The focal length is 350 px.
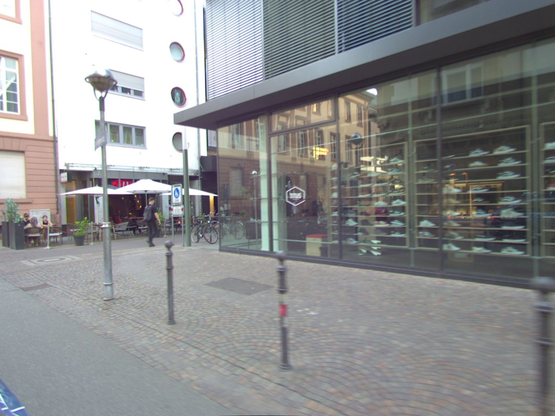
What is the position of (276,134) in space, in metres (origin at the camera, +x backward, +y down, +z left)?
(-8.67, -1.78, 0.02)

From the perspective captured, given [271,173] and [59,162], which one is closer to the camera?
[271,173]

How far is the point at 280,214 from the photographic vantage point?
9.36 m

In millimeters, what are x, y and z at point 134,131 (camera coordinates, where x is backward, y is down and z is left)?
(-20071, -4408, 8443)

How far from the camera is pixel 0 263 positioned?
951 centimetres

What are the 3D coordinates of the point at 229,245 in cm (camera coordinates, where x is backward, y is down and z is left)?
(-1205, 129, 167)

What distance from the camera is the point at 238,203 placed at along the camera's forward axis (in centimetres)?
2601

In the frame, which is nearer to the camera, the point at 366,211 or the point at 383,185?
the point at 383,185

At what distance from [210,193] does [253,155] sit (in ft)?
18.1

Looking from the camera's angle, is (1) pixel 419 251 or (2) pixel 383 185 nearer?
(1) pixel 419 251

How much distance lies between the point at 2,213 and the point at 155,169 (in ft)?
28.0

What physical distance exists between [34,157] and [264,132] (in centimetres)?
1296

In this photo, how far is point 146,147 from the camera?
20.4m

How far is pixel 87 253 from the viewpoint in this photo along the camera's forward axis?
11654 mm

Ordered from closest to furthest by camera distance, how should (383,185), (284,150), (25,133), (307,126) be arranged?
(383,185)
(307,126)
(284,150)
(25,133)

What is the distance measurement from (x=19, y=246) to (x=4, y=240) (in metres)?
1.54

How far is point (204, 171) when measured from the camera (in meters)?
22.4

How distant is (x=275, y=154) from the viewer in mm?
9296

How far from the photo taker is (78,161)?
17.6m

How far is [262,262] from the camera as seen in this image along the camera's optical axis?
8.34 metres

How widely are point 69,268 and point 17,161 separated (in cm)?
1059

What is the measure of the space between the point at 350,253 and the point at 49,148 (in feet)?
51.4

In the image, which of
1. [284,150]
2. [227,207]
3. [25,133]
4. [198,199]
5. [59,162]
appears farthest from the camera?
[227,207]
